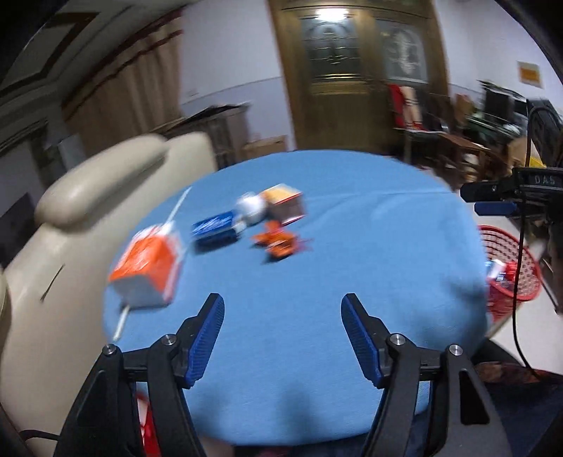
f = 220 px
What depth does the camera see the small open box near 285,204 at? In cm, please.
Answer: Around 39 centimeters.
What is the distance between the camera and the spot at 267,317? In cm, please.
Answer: Around 25 centimeters.
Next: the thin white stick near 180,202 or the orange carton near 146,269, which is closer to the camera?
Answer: The orange carton.
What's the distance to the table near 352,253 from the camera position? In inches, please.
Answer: Around 12 inches.
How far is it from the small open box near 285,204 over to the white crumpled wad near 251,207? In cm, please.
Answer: Around 7 centimeters.
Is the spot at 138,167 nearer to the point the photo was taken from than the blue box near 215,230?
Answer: Nope.
